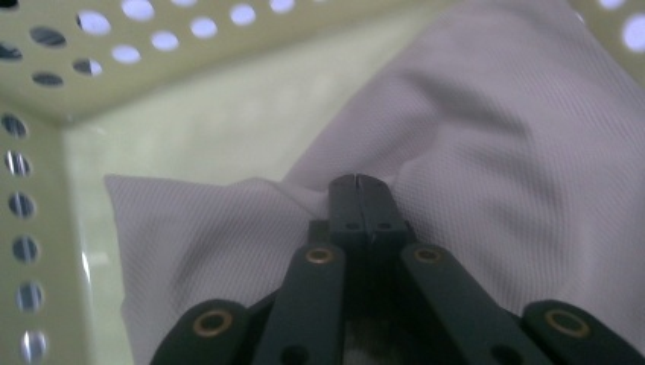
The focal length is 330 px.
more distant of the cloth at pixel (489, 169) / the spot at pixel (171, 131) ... spot at pixel (171, 131)
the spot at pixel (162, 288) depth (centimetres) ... 9
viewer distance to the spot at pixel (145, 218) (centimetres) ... 9
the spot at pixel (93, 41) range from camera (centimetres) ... 11
